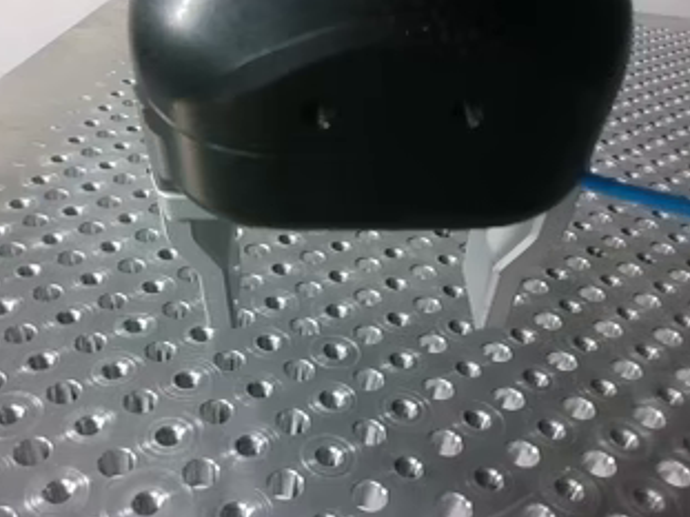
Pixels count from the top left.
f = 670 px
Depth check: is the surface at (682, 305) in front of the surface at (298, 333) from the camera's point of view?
No.
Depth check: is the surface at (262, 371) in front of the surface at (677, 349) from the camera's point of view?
Yes.
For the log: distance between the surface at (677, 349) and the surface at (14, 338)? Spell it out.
Twenty-one centimetres.
